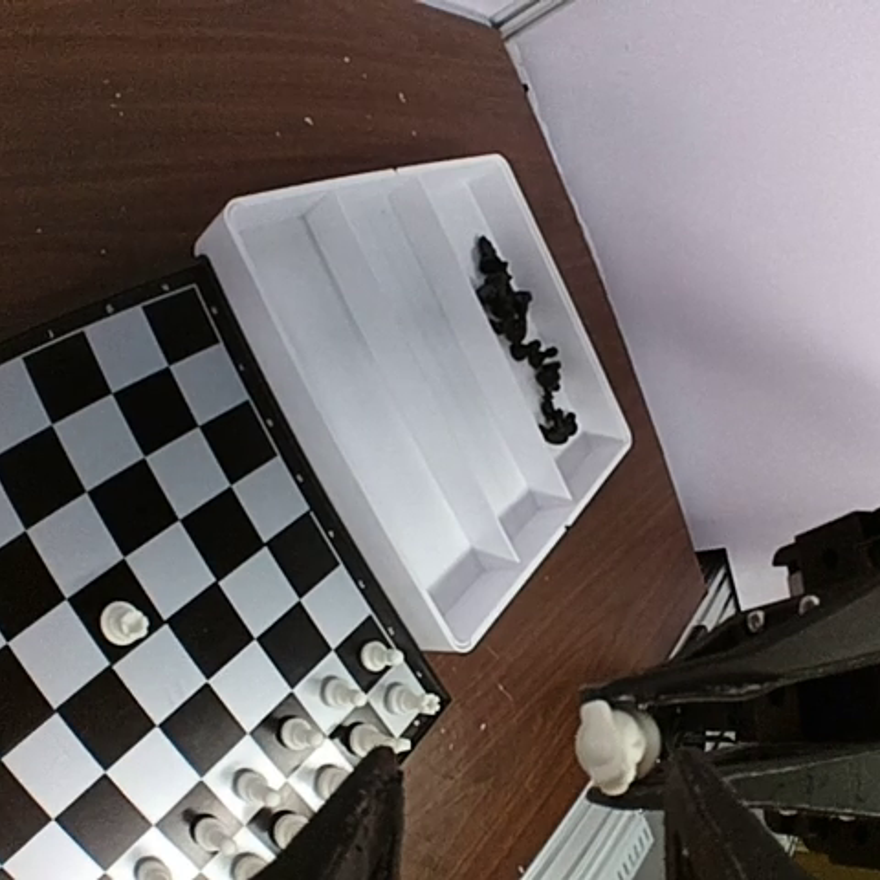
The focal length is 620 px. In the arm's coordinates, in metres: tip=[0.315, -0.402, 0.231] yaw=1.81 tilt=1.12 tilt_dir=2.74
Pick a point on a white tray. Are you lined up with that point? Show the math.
White tray: pixel (349, 275)
Going straight down, the gripper lands at: (156, 698)
Offset right in the image ≈ 0.066 m
Offset up in the image ≈ 0.244 m
Image right, in the arm's axes = (cos(yaw), sin(yaw)) = (cos(1.81), sin(1.81)) = (-0.237, 0.972)
Image up, in the arm's axes = (-sin(yaw), cos(yaw)) = (-0.972, -0.237)
Move = offset right · image right + offset up · image up = 0.066 · (-0.237, 0.972) + 0.244 · (-0.972, -0.237) = (-0.253, 0.006) m
Target = tip + move = (0.315, -0.402) + (-0.253, 0.006) = (0.062, -0.396) m
Distance to move = √((-0.253)² + 0.006²) = 0.253 m
Lined up (within 0.02 m)? 0.253 ≥ 0.02, so no
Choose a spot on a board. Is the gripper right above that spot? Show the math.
Board: pixel (116, 459)
Going straight down, the gripper lands at: (156, 698)
Offset right in the image ≈ -0.035 m
Offset up in the image ≈ 0.096 m
Image right, in the arm's axes = (cos(yaw), sin(yaw)) = (cos(1.81), sin(1.81)) = (-0.237, 0.972)
Image up, in the arm's axes = (-sin(yaw), cos(yaw)) = (-0.972, -0.237)
Move = offset right · image right + offset up · image up = -0.035 · (-0.237, 0.972) + 0.096 · (-0.972, -0.237) = (-0.085, -0.057) m
Target = tip + move = (0.315, -0.402) + (-0.085, -0.057) = (0.230, -0.459) m
Distance to move = √((-0.085)² + (-0.057)²) = 0.102 m
Lined up (within 0.02 m)? 0.102 ≥ 0.02, so no
